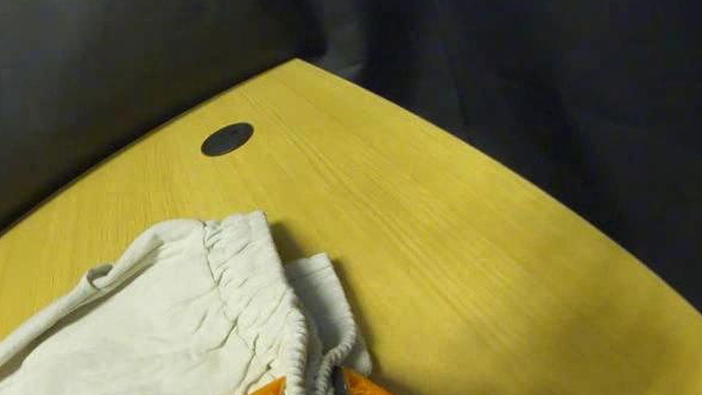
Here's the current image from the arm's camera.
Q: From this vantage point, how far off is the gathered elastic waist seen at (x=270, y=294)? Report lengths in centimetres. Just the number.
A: 16.3
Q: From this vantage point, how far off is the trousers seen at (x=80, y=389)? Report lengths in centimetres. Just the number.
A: 14.5
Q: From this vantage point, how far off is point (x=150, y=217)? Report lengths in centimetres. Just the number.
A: 28.7
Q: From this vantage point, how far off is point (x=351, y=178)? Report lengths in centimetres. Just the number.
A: 26.8
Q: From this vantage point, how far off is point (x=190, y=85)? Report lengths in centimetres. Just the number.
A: 44.8
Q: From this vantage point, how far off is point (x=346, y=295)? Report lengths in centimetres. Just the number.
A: 19.1
